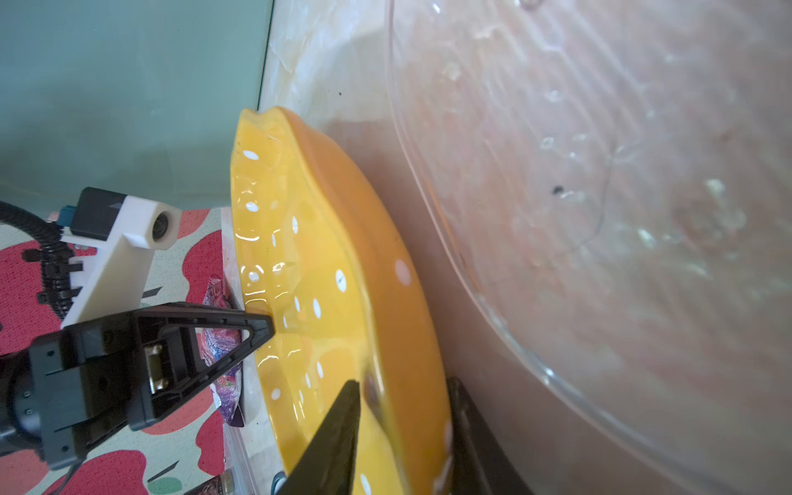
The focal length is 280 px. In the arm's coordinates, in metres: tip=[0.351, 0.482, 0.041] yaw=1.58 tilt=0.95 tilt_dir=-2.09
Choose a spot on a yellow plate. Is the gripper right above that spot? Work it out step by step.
Yellow plate: pixel (293, 269)
Going straight down, the gripper lands at: (432, 375)
Offset right in the picture ≈ -0.101 m
Offset up in the picture ≈ 0.028 m
Picture right, in the arm's axes = (cos(yaw), sin(yaw)) = (cos(1.58), sin(1.58)) = (-0.009, 1.000)
Picture up, in the arm's axes = (-sin(yaw), cos(yaw)) = (-1.000, -0.009)
Move = offset right × picture right + offset up × picture up = -0.101 × (-0.009, 1.000) + 0.028 × (-1.000, -0.009) = (-0.027, -0.101) m
Target = tip + move = (0.351, 0.482) + (-0.027, -0.101) = (0.324, 0.381) m
Distance to move = √((-0.027)² + (-0.101)²) = 0.105 m
Lined up (within 0.02 m)? 0.105 ≥ 0.02, so no
